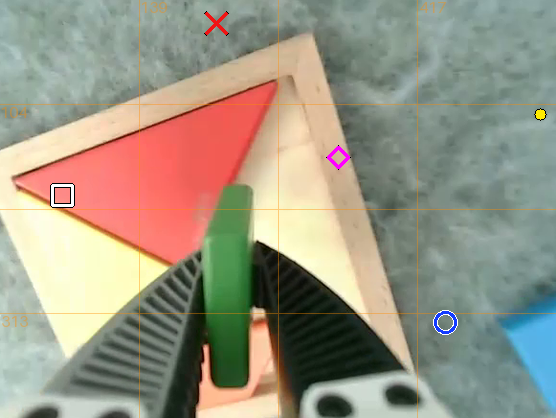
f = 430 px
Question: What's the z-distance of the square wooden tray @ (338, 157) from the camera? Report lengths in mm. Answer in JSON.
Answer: {"answer_mm": 136}

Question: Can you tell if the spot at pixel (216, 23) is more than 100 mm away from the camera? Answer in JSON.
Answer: {"answer": true}

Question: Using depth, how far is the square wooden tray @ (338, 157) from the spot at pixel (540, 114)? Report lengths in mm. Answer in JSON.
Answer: {"answer_mm": 63}

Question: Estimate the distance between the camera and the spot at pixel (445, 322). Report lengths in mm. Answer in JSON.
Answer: {"answer_mm": 151}

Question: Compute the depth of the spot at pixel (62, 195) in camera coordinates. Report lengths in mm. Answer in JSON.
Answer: {"answer_mm": 146}

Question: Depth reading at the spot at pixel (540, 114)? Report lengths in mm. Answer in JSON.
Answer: {"answer_mm": 135}

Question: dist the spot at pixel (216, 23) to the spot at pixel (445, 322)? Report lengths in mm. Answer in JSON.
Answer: {"answer_mm": 126}

